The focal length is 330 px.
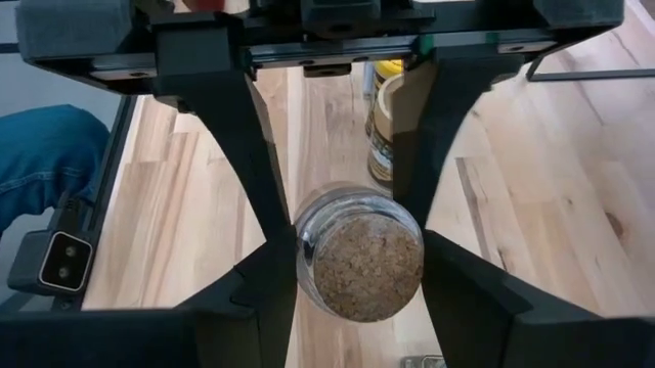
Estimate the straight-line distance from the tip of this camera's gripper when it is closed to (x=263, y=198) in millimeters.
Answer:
37

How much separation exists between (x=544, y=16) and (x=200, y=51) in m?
0.103

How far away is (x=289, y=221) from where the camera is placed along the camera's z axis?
0.124 meters

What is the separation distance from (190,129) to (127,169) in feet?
0.261

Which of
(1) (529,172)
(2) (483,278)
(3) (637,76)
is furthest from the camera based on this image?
(3) (637,76)

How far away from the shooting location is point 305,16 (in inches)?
3.81

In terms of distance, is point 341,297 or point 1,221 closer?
point 341,297

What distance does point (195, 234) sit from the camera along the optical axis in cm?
32.1

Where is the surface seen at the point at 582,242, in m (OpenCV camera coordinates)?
(0.239, 0.054, 0.310)

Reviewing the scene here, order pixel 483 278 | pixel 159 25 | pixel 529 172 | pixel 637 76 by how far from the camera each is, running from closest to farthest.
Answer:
pixel 483 278
pixel 159 25
pixel 529 172
pixel 637 76

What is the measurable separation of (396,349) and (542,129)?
0.290m

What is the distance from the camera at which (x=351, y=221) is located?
91 millimetres

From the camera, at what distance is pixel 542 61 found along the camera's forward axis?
420mm

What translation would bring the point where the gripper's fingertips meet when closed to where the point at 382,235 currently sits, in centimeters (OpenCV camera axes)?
(0.4, -0.5, -1.7)

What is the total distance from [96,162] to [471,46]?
0.610 m

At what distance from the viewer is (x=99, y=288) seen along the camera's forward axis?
299 mm

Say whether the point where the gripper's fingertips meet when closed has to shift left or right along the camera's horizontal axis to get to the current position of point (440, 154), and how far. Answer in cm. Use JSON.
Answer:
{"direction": "right", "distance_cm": 2.9}

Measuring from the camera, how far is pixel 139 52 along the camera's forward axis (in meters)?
0.096

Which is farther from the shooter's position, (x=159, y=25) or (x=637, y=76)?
(x=637, y=76)

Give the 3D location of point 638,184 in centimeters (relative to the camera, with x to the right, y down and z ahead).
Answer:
(31.7, -0.1, 33.7)

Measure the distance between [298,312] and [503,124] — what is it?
0.988 ft

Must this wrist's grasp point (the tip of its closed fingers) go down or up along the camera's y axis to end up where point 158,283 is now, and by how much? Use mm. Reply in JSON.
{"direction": "down", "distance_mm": 70}

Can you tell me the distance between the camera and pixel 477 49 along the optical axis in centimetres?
10.0

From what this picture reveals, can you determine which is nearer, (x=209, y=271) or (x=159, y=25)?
(x=159, y=25)

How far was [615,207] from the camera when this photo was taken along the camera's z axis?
0.326 m

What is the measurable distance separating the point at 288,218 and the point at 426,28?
8.1cm

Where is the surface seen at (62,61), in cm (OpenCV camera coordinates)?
(-7.6, -3.5, 9.4)
